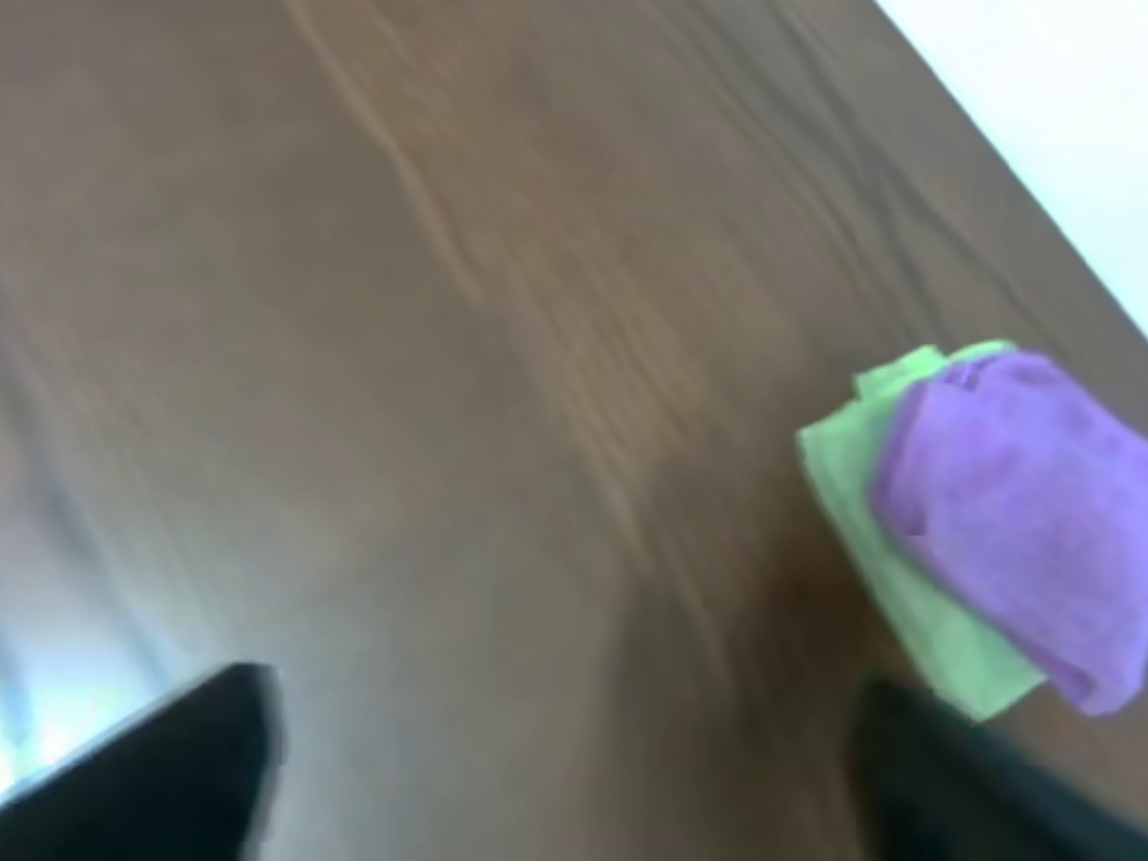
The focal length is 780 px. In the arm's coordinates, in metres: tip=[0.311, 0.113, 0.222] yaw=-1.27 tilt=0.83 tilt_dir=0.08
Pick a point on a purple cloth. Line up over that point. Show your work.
Purple cloth: pixel (1036, 503)
Going straight down, the gripper lands at: (410, 708)
Offset right in the picture ≈ 0.246 m
Offset up in the picture ≈ 0.083 m
Picture right, in the arm's axes = (cos(yaw), sin(yaw)) = (cos(-1.27), sin(-1.27)) = (0.296, -0.955)
Picture up, in the arm's axes = (-sin(yaw), cos(yaw)) = (0.955, 0.296)
Move = offset right * picture right + offset up * picture up = 0.246 * (0.296, -0.955) + 0.083 * (0.955, 0.296) = (0.152, -0.210) m
New position = tip + move = (0.311, 0.113) + (0.152, -0.210) = (0.463, -0.097) m
Distance to move = sqrt(0.152^2 + (-0.210)^2) = 0.259 m
Lined up before moving (within 0.02 m)? 0.259 >= 0.02, so no
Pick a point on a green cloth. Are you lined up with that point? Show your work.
Green cloth: pixel (967, 658)
Going straight down, the gripper lands at: (410, 708)
Offset right in the picture ≈ 0.244 m
Offset up in the picture ≈ 0.024 m
Picture right, in the arm's axes = (cos(yaw), sin(yaw)) = (cos(-1.27), sin(-1.27)) = (0.296, -0.955)
Picture up, in the arm's axes = (-sin(yaw), cos(yaw)) = (0.955, 0.296)
Move = offset right * picture right + offset up * picture up = 0.244 * (0.296, -0.955) + 0.024 * (0.955, 0.296) = (0.095, -0.226) m
New position = tip + move = (0.311, 0.113) + (0.095, -0.226) = (0.406, -0.113) m
Distance to move = sqrt(0.095^2 + (-0.226)^2) = 0.245 m
Lined up (within 0.02 m)? 0.245 >= 0.02, so no
